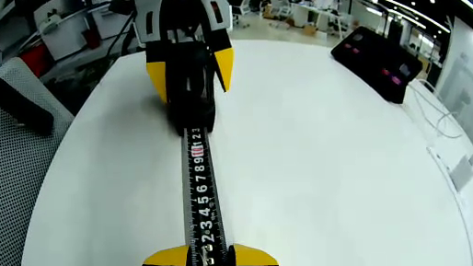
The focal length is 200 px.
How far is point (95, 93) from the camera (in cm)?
31.6
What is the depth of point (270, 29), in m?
3.148
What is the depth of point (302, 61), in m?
0.348
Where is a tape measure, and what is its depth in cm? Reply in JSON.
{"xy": [205, 233], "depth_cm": 12.4}
